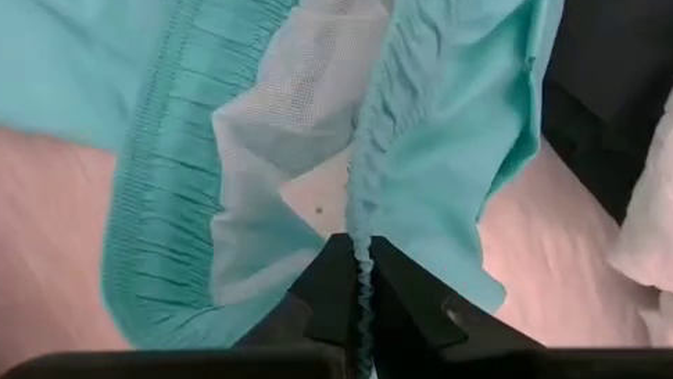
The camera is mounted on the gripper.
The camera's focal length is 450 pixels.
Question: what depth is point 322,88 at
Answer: 21 cm

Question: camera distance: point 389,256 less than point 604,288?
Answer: yes

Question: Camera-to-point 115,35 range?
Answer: 23 cm

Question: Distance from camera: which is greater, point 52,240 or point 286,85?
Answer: point 52,240

